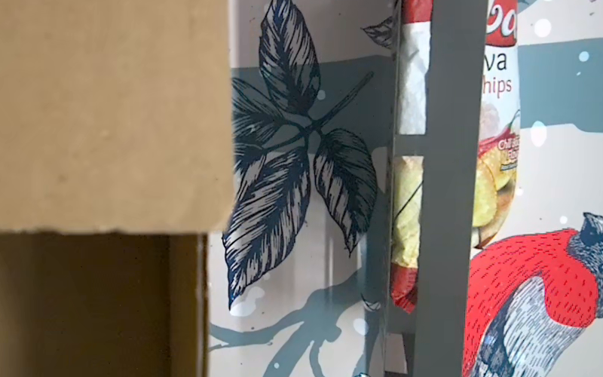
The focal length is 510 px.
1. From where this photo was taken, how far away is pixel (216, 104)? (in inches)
Estimated at 2.8 inches.
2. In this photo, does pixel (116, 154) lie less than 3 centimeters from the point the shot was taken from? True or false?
false
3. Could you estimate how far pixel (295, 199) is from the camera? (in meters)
It's about 0.575 meters away.
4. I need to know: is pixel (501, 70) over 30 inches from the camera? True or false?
false
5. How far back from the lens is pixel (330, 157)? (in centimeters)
Looks like 57.6 centimeters.
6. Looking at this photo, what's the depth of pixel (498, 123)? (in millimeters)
Roughly 485 millimeters from the viewpoint.
